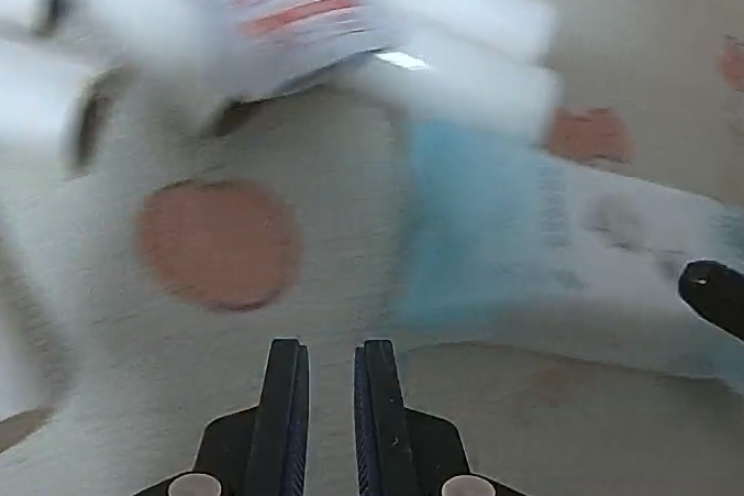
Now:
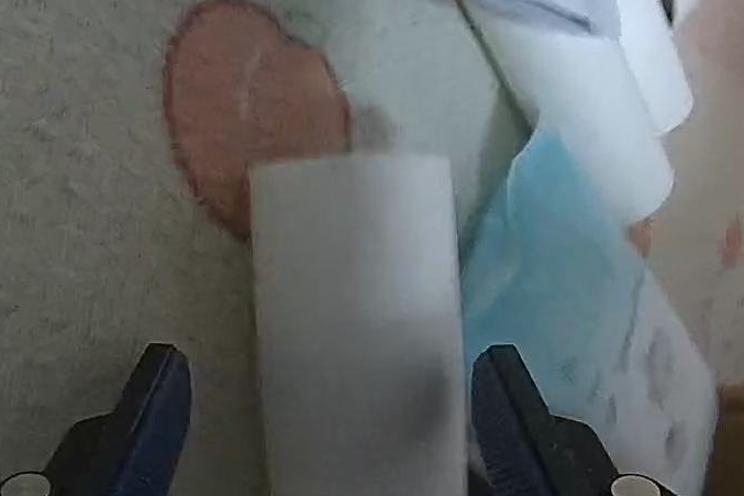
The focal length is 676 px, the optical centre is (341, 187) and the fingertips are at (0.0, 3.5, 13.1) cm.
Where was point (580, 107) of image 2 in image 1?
[434, 91]
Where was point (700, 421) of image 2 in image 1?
[709, 236]
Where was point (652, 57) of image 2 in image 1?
[487, 9]
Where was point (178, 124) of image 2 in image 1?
[167, 274]
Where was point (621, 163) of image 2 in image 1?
[496, 102]
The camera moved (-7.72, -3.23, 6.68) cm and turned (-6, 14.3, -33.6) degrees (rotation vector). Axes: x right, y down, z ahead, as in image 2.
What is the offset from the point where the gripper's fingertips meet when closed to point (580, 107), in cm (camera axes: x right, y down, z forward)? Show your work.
In image 1: (434, 91)
Lens distortion: small
With the camera's turn undone = (434, 91) rotated by (6, -14.3, 33.6) degrees = (332, 43)
Parallax in x = 332 - 580 = -248 px
Pixels from centre = 332 - 341 = -9 px
Depth = (focal length * move right - pixels from centre * move ahead) / parallax = (676 * (-7.72) - (-9) * 6.68) / (-248) = (-5218.72 - (-60.12)) / (-248) = -5158.6 / (-248) = 20.8 cm
Right of the camera ≈ 7.8 cm
Down from the camera ≈ -2.6 cm
From the fingertips = (right, down, depth) - fingertips = (7.8, -2.6, 20.8) - (0.0, 3.5, 13.1) = (7.8, -6.1, 7.7) cm
If I closed now, would that point be between the fingertips? no
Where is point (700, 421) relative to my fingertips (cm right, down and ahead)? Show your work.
In image 1: (709, 236)
Lens distortion: too large to triangulate
Depth by eye ≈ 22.8 cm
Right of the camera ≈ 14.2 cm
Down from the camera ≈ 9.3 cm
From the fingertips = (right, down, depth) - fingertips = (14.2, 9.3, 22.8) - (0.0, 3.5, 13.1) = (14.2, 5.8, 9.7) cm
If I closed now, would that point be between the fingertips? no
